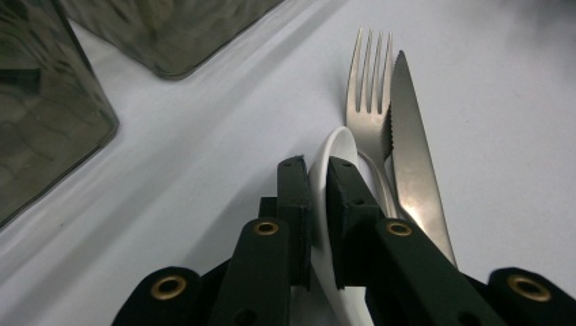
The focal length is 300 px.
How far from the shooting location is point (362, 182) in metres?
0.086

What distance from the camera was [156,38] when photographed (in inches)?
4.72

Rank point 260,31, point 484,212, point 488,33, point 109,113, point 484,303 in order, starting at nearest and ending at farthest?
point 484,303
point 109,113
point 484,212
point 260,31
point 488,33

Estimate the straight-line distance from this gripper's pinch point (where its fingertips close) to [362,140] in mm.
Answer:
39

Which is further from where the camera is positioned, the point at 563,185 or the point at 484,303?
the point at 563,185

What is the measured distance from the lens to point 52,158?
0.327ft

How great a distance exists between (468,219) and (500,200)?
0.91 inches

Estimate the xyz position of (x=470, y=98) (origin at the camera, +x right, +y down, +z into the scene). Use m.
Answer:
(0.106, -0.038, 0.171)

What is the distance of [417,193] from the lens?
0.127m

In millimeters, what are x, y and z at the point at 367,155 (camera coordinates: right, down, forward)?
(36, -3, 134)

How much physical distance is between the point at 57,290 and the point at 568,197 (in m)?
0.221

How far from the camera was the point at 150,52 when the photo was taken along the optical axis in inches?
5.07

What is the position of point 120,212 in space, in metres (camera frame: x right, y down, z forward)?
(-0.062, 0.018, 0.108)

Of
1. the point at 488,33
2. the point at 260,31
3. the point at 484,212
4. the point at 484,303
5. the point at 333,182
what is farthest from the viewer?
the point at 488,33

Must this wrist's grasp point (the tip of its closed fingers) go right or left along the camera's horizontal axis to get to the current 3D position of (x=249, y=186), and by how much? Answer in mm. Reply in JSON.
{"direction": "left", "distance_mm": 26}

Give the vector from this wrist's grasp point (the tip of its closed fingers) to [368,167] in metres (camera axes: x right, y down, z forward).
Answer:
(0.027, -0.005, 0.020)

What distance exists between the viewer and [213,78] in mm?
146

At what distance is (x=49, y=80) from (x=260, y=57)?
97 mm

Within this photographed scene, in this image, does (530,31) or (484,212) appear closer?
(484,212)

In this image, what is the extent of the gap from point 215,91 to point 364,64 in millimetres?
83

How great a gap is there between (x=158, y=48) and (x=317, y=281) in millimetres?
112

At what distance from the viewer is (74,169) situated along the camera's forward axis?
4.38 inches

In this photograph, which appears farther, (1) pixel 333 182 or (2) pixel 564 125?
(2) pixel 564 125

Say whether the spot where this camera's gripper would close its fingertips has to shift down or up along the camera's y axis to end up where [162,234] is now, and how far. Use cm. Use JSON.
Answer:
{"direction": "down", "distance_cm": 1.8}

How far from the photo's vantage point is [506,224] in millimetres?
132

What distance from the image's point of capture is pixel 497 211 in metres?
0.135

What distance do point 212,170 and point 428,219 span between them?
92 mm
